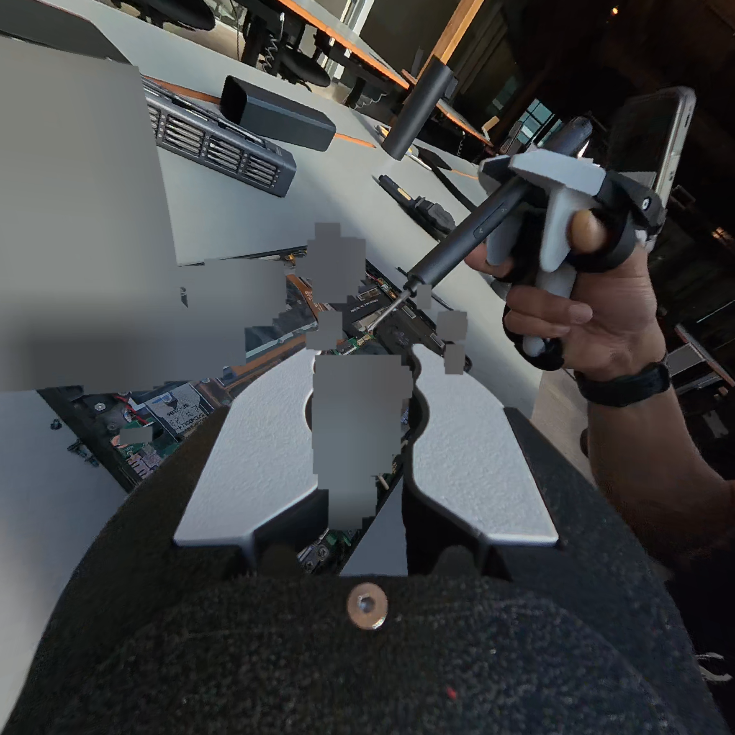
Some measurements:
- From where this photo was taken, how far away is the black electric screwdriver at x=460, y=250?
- 0.182 meters
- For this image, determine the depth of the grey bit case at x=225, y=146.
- 0.343 meters
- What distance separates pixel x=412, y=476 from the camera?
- 0.073 meters
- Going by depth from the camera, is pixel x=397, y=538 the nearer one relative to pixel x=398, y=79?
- yes
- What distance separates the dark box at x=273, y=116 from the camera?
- 0.464 meters
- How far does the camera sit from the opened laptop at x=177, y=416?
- 0.177 meters
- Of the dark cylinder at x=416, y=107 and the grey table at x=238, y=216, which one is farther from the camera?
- the dark cylinder
